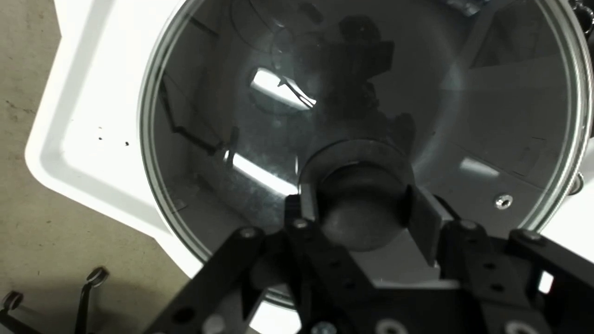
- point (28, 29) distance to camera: 1.015 m.
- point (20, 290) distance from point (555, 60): 1.950 m.
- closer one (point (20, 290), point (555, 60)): Point (555, 60).
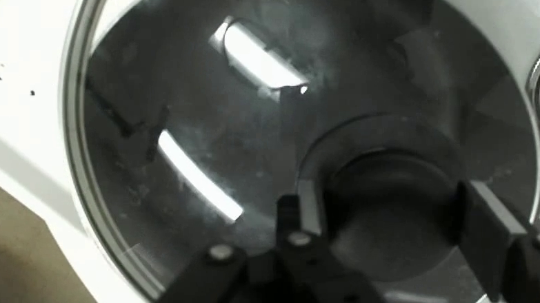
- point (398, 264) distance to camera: 0.159 m.
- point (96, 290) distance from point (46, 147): 0.148 m.
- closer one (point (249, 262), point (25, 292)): Point (249, 262).
